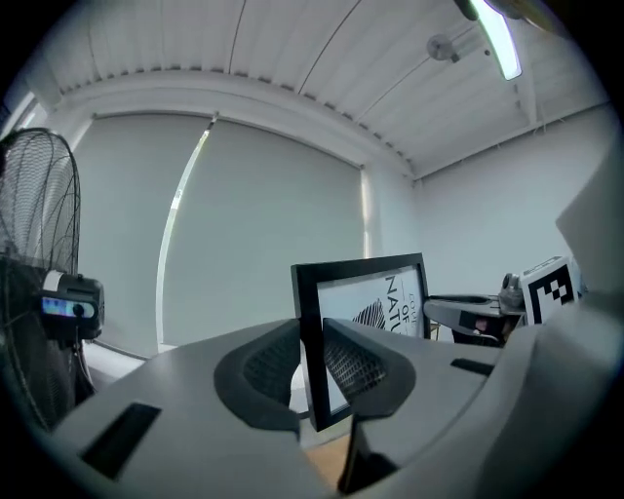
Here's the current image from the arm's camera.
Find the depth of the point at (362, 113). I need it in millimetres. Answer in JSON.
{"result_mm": 1438}
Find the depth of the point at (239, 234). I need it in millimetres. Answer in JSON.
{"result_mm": 1137}
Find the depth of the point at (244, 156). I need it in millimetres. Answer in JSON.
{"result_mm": 1229}
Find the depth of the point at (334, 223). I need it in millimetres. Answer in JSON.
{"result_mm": 1594}
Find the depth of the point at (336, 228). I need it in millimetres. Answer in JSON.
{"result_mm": 1596}
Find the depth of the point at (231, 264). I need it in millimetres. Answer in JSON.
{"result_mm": 1077}
